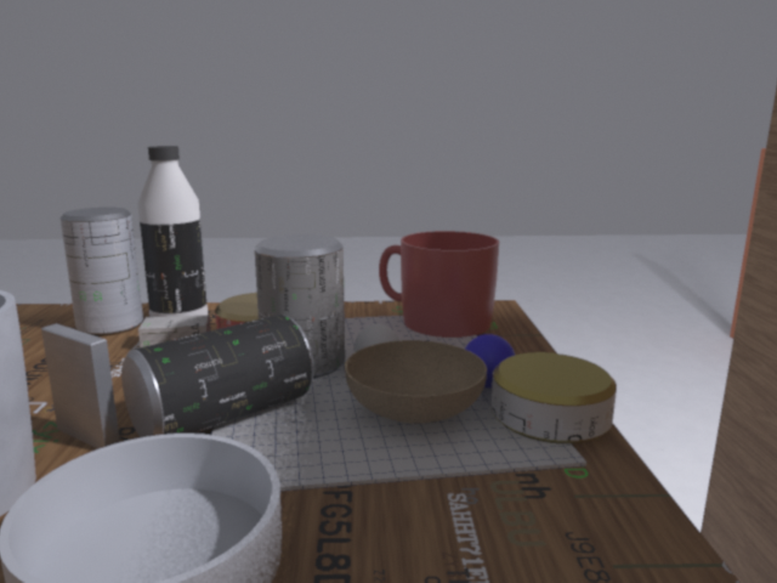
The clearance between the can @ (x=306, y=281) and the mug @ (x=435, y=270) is 9 cm.
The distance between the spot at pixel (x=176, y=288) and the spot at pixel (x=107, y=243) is 8 cm.
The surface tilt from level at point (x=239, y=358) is 52°.
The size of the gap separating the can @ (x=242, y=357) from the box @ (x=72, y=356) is 1 cm.
